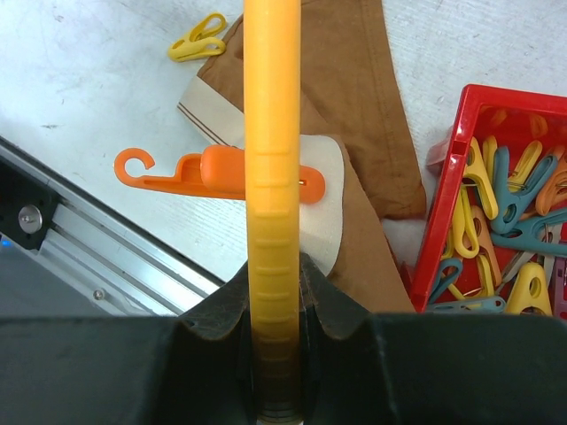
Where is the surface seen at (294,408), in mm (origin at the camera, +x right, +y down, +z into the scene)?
(3, 46, 80)

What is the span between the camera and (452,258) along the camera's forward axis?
232 mm

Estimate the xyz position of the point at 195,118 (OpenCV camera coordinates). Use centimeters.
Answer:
(-7.7, -8.3, 30.9)

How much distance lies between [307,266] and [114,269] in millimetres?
286

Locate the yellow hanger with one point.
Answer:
(272, 133)

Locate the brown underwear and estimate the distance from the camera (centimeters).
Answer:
(354, 106), 27.3 centimeters

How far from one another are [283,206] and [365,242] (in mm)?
108

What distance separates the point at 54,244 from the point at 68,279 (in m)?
0.039

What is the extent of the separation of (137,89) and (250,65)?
0.304 metres

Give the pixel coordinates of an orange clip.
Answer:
[222,173]

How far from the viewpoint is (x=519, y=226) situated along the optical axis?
232mm

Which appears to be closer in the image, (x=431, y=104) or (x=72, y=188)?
(x=431, y=104)

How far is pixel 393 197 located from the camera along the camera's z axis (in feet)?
0.858

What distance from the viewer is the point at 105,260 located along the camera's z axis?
34.3 centimetres

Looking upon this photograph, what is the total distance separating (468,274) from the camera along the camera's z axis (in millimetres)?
257

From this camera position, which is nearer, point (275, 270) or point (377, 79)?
point (275, 270)

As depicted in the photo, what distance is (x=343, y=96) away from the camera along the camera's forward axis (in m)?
0.276

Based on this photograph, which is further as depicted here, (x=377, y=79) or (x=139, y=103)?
(x=139, y=103)

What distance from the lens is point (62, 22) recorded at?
13.41 inches

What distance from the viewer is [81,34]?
1.103 ft
